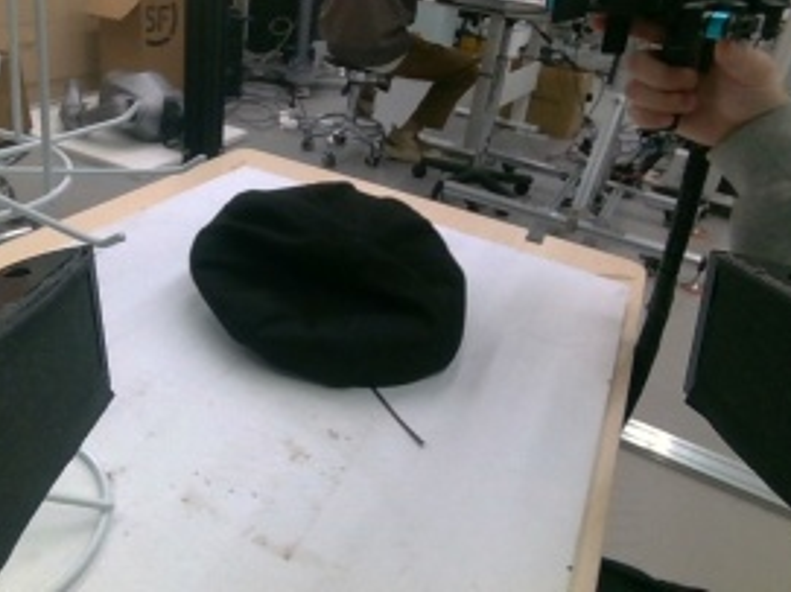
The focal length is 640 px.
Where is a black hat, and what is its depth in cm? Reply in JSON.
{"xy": [325, 272], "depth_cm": 50.5}
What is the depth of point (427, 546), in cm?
36.1
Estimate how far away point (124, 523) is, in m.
0.352
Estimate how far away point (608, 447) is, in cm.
45.4
